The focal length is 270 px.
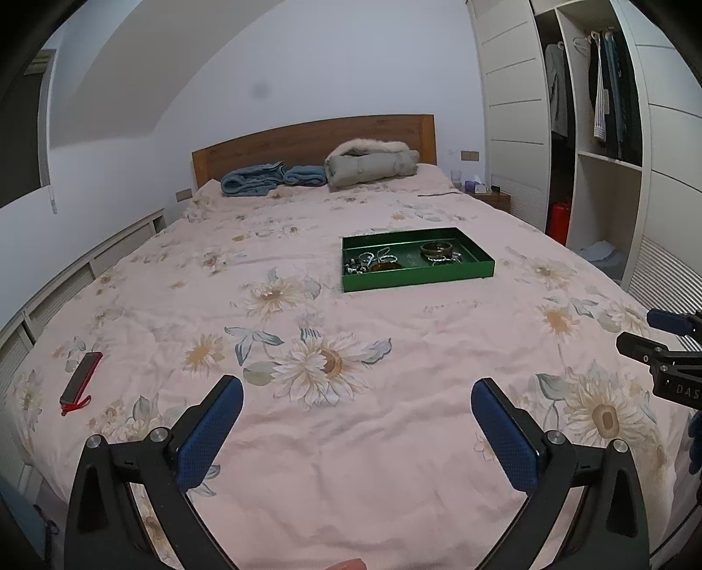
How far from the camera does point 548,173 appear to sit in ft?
3.846

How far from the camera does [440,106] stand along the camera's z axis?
157.3 centimetres

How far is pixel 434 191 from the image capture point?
1.277 metres

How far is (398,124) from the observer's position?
162.6cm

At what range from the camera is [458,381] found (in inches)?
11.41

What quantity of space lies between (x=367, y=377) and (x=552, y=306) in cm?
33.9

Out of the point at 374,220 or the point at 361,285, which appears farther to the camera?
the point at 374,220

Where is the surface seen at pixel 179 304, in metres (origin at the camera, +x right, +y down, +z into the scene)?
(-0.393, 0.014, 0.508)

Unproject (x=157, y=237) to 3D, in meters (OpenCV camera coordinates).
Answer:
(-1.051, -0.320, 1.116)

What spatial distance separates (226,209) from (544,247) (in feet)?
5.091

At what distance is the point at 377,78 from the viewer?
4.787 feet

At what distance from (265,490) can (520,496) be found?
23.6 cm

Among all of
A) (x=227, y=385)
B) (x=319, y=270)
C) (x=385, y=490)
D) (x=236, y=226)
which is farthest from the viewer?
(x=236, y=226)

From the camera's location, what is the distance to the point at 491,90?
139.4 cm

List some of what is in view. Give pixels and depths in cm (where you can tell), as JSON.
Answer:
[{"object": "open wardrobe", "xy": [606, 132]}, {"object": "folded coat", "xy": [371, 165], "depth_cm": 136.9}, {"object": "floral-quilted bed", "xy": [351, 439], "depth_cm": 24.5}]

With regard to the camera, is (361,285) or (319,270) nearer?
(361,285)

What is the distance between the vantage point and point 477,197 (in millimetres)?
1608

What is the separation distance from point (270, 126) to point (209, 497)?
6.790 feet
